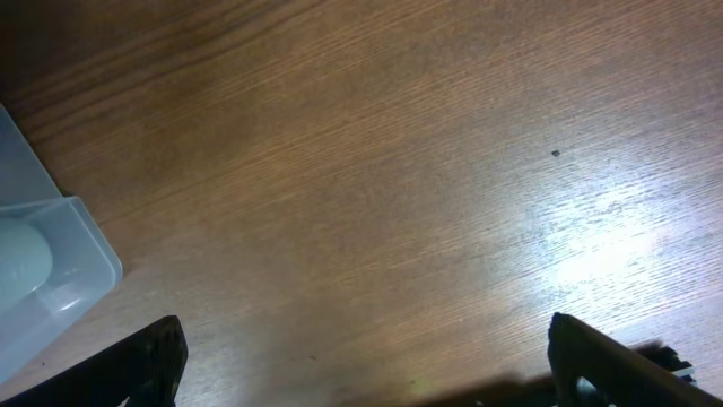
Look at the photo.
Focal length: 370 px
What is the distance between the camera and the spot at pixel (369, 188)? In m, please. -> Around 0.256 metres
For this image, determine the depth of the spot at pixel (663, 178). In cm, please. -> Around 24.4 centimetres
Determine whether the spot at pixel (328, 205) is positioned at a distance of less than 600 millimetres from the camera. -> Yep
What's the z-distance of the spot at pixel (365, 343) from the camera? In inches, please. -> Around 11.3 inches
